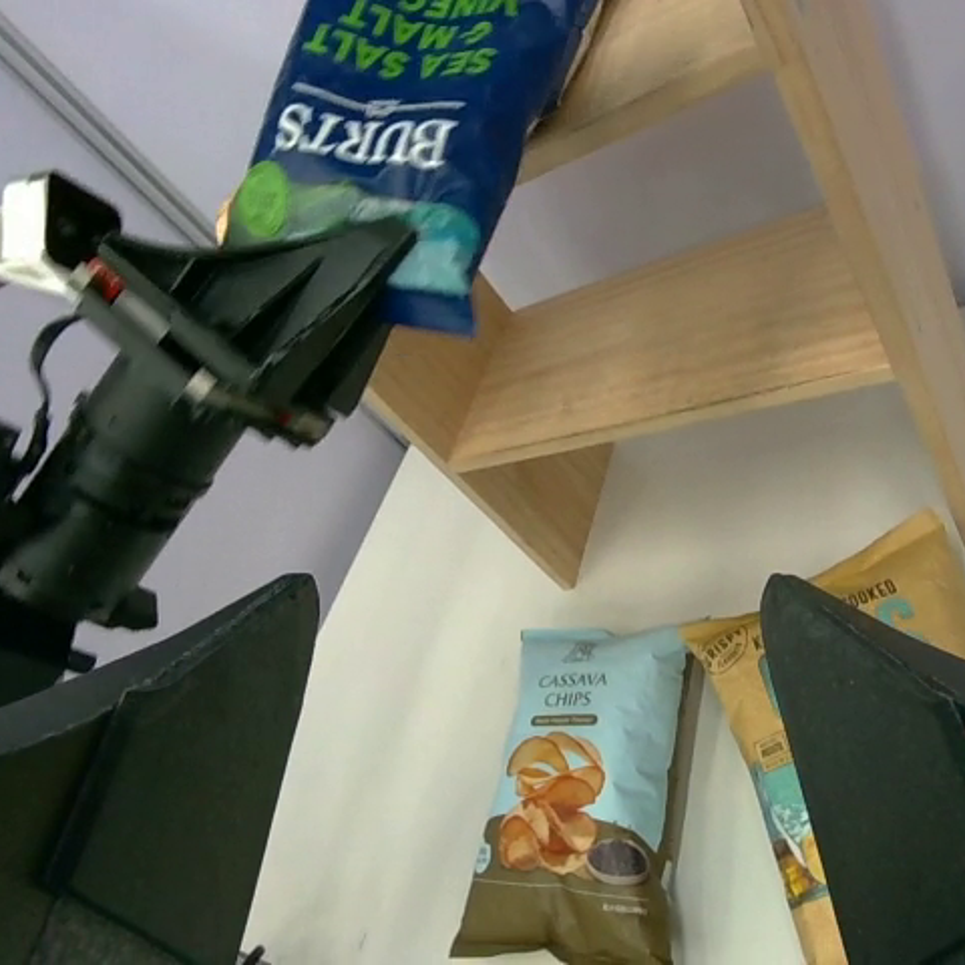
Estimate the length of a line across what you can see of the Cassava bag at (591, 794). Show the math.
Physical span ≈ 14.0 cm
Edge pixels: (500, 785), (680, 804)
Span in the image = √((680 − 500)² + (804 − 785)²) = 181 px
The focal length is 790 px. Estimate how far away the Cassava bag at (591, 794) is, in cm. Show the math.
Distance from the camera = focal length × physical span / span in the image = 790 × 14.0 / 181 = 61.1 cm
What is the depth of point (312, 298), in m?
0.294
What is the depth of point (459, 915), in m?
0.662
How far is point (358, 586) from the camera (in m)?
1.048
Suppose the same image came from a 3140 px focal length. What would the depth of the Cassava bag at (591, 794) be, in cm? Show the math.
Distance from the camera = focal length × physical span / span in the image = 3140 × 14.0 / 181 = 242.9 cm
